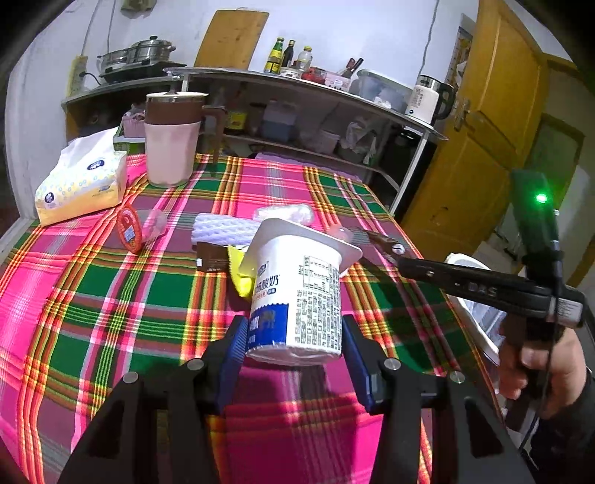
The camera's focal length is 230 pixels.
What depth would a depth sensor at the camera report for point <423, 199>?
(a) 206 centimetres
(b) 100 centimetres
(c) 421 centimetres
(b) 100 centimetres
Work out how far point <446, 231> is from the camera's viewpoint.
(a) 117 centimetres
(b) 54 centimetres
(a) 117 centimetres
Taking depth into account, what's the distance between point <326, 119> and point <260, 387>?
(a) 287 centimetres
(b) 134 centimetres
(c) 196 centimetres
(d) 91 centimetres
(b) 134 centimetres
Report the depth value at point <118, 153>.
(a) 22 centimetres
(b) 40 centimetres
(a) 22 centimetres
